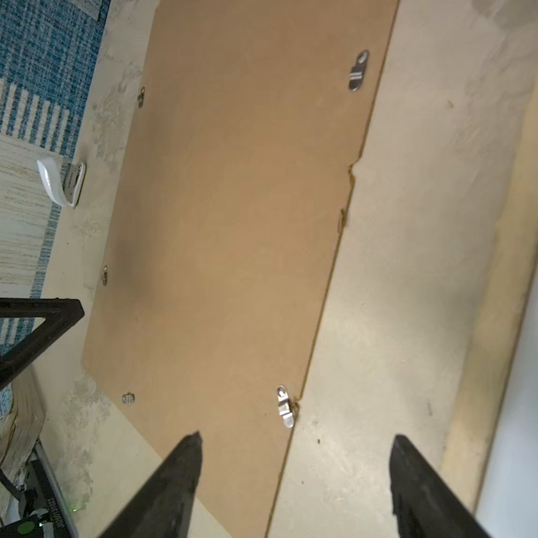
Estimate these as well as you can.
If we only count the gripper's forward direction, how far is the brown backing board seen at column 251, row 120 from the fingertips? Reply in plain English.
Answer: The axial distance from the jaws to the brown backing board seen at column 251, row 120 is 20.6 cm.
Is the gripper's aim off the brown backing board seen at column 251, row 120 by no more than 4.9 cm?
Answer: No
does the gripper's pointing line pass within 5 cm of the metal clip seen at column 357, row 71
Answer: No
how much further does the gripper need to advance to be level with the metal clip seen at column 357, row 71
Reply in plain English.
Answer: Projected onto the approach axis, the distance from the fingertips to the metal clip seen at column 357, row 71 comes to 16.0 cm.
